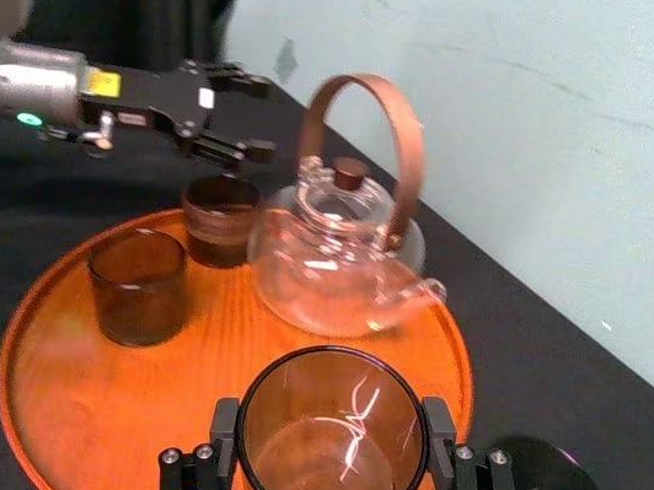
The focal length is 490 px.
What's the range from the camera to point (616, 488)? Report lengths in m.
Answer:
0.312
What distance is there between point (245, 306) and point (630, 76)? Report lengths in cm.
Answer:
35.1
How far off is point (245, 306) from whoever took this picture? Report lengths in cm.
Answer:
39.1
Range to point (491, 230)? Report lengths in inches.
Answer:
20.6
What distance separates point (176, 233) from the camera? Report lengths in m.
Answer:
0.455
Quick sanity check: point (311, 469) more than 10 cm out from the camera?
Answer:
Yes.
